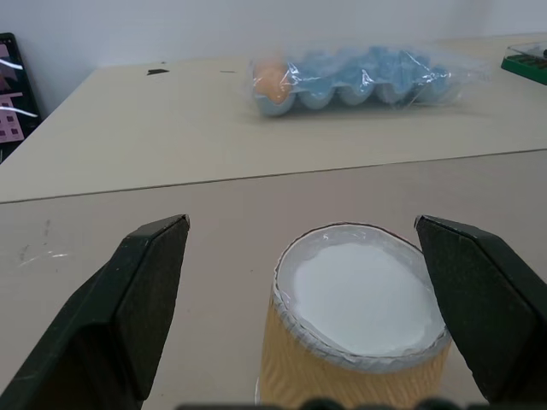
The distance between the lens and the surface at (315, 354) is 9.0cm.
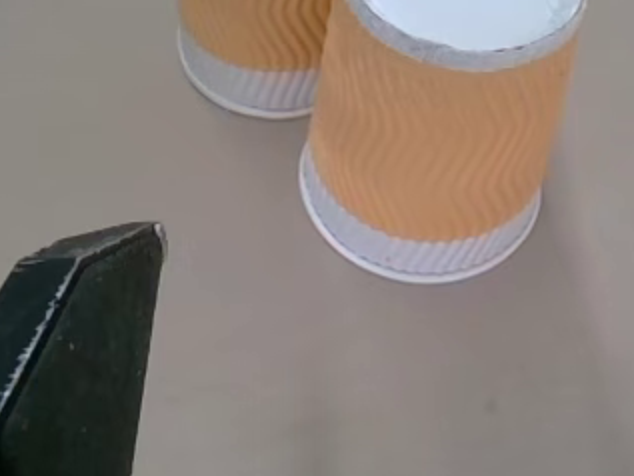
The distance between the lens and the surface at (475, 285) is 22.3cm.
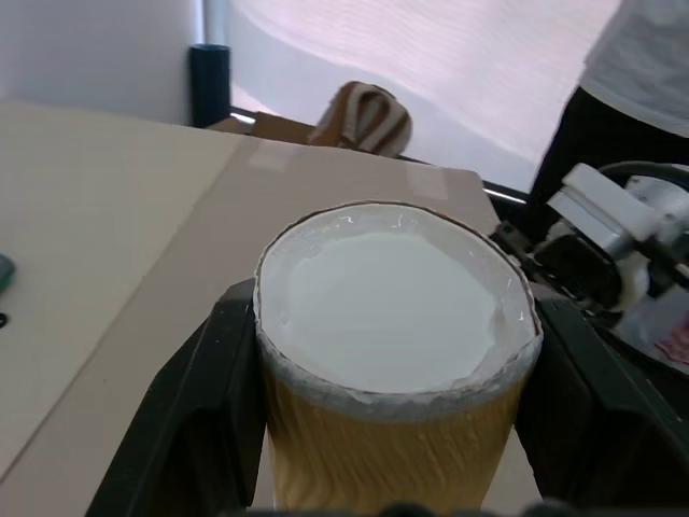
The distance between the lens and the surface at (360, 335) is 7.1cm.
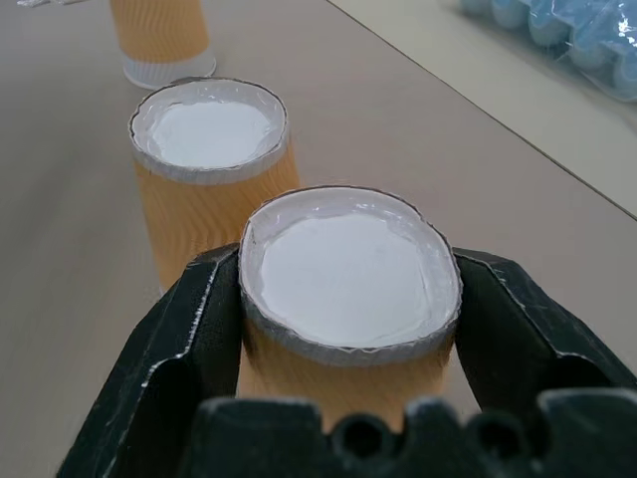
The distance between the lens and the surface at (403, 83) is 32.7cm.
